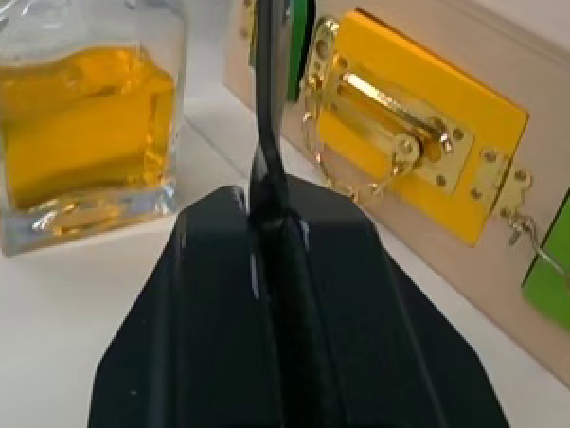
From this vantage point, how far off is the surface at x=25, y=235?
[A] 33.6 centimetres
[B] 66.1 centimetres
[A]
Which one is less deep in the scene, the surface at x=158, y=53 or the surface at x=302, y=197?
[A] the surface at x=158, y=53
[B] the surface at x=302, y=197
[B]
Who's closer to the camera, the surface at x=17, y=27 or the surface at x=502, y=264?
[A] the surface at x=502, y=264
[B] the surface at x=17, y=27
[B]
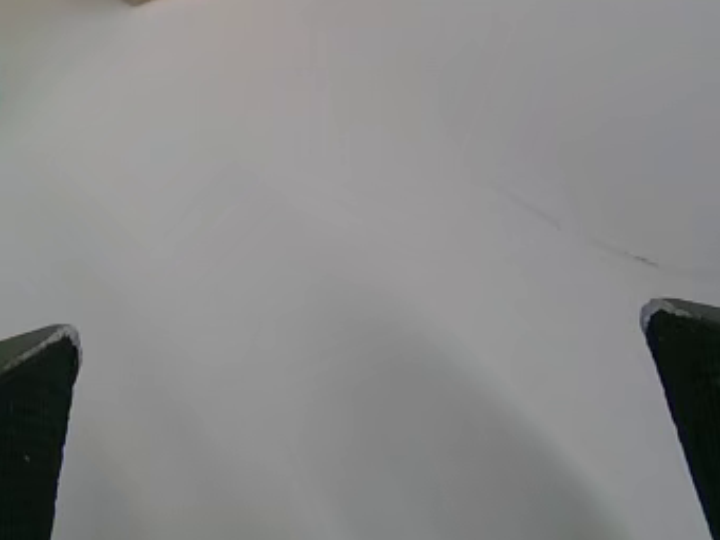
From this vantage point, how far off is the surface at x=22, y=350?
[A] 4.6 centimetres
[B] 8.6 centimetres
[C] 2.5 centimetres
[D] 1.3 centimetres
[B]
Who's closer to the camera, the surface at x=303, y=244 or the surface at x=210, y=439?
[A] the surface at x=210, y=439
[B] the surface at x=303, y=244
[A]
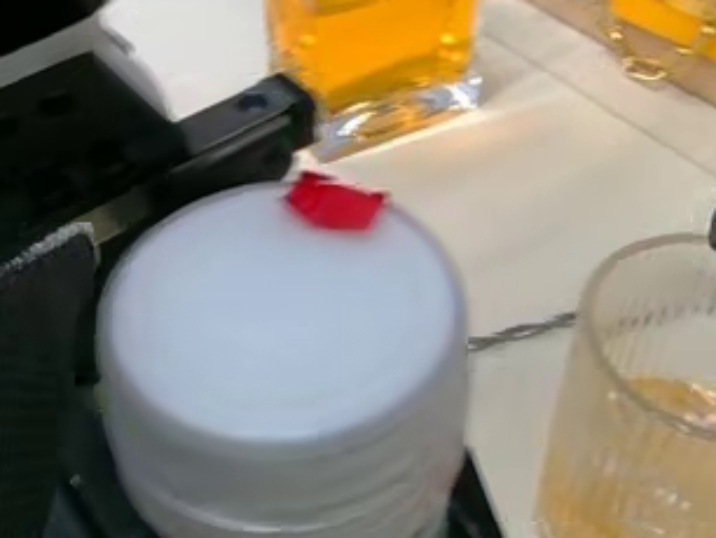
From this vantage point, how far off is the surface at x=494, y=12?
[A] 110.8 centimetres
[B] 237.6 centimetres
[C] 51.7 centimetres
[C]
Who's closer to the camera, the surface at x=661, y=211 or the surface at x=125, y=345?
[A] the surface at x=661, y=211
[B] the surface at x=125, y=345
[B]
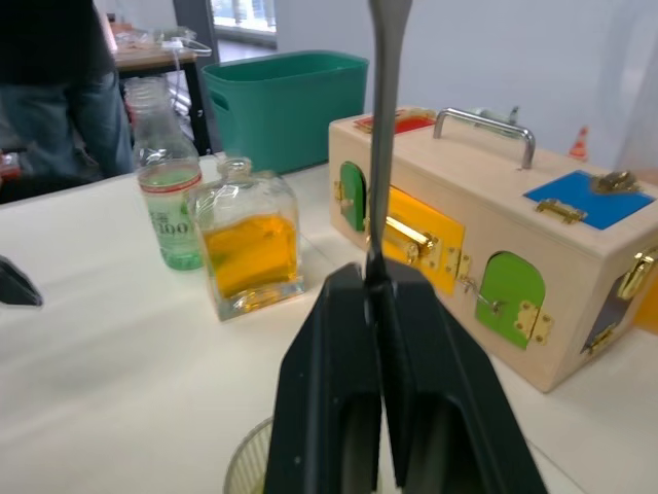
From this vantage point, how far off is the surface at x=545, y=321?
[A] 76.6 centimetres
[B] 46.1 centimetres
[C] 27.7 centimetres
[C]
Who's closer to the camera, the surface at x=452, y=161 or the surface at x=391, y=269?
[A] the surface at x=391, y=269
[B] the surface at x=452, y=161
[A]
